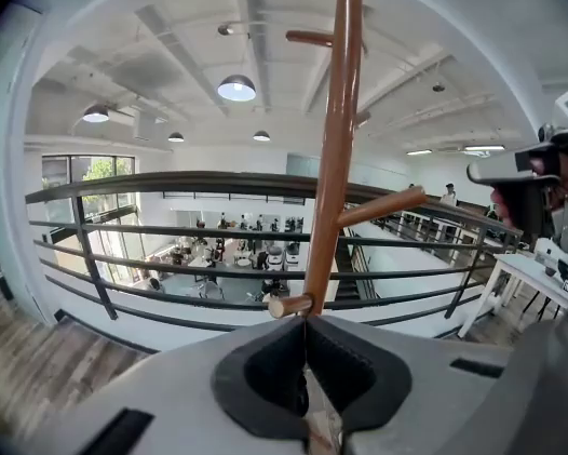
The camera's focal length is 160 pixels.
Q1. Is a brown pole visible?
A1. yes

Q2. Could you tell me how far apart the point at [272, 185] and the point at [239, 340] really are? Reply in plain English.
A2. The actual distance between the point at [272, 185] and the point at [239, 340] is close to 533 millimetres.

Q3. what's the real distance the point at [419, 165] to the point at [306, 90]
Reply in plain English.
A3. The straight-line distance between the point at [419, 165] and the point at [306, 90] is 5416 millimetres.

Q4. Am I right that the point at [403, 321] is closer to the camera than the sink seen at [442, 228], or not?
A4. The camera can't see the sink from here.

